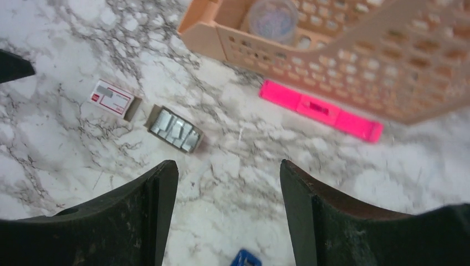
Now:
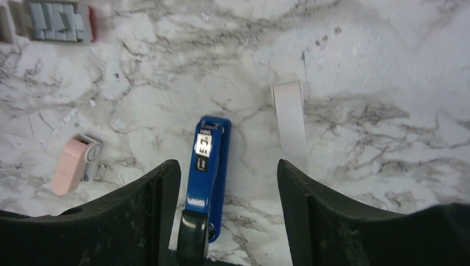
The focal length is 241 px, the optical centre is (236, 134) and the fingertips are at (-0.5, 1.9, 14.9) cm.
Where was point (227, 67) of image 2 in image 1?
[278, 223]
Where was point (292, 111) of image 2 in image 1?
out of view
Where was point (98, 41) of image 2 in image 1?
[193, 154]
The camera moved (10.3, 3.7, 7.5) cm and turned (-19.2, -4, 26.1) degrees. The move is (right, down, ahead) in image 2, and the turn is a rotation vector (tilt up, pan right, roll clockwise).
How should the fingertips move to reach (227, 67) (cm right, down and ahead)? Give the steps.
Match in image 1: (278, 223)
Lens distortion: small
Corrected for the turn = (278, 223) rotated by (19.2, 4, -26.1) degrees = (309, 112)
Shift in x = 309 - 227 = 82 px
Pixels from centre = 309 - 236 = 73 px
Depth = (focal length * move right - pixels from centre * move ahead) / shift = (241 * 10.3 - 73 * 7.5) / 82 = (2482.3 - 547.5) / 82 = 1934.8 / 82 = 23.6 cm
Right of the camera = (x - centre x) * depth / focal length = (227 - 236) * 23.6 / 241 = -0.9 cm
Down from the camera = (y - centre y) * depth / focal length = (67 - 134) * 23.6 / 241 = -6.6 cm
From the fingertips = (right, down, depth) - fingertips = (-0.9, -6.6, 23.6) - (-0.5, 1.9, 14.9) = (-0.4, -8.5, 8.7) cm
Between the fingers? no
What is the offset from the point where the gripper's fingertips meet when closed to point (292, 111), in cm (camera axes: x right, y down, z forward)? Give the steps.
Match in image 1: out of view, so can't triangulate
Depth by eye ≈ 20.1 cm
Right of the camera = (x - centre x) * depth / focal length = (292 - 236) * 20.1 / 241 = 4.7 cm
Down from the camera = (y - centre y) * depth / focal length = (111 - 134) * 20.1 / 241 = -1.9 cm
From the fingertips = (right, down, depth) - fingertips = (4.7, -1.9, 20.1) - (-0.5, 1.9, 14.9) = (5.2, -3.8, 5.2) cm
Between the fingers? no
